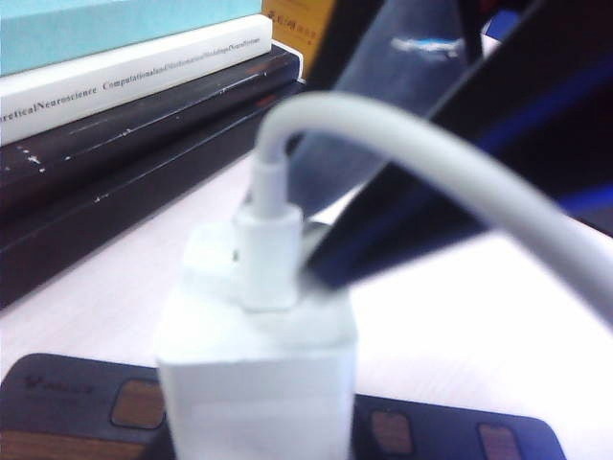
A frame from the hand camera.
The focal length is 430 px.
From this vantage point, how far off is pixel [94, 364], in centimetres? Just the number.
14.7
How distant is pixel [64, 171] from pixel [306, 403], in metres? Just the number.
0.167
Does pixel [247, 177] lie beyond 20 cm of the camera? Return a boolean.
True
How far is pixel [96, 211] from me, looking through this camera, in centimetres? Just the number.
20.8
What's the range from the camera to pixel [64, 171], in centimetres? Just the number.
19.6
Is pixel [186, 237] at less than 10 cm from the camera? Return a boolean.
False
